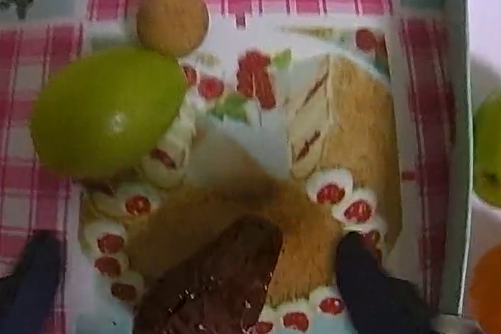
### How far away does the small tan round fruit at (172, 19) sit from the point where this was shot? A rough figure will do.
Depth: 14 centimeters.

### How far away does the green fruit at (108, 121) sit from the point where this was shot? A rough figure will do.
Depth: 12 centimeters.

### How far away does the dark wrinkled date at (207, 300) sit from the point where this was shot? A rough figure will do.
Depth: 11 centimeters.

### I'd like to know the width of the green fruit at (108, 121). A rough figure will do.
Looks like 4 centimeters.

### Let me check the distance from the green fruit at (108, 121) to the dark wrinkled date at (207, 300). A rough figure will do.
The distance is about 6 centimeters.

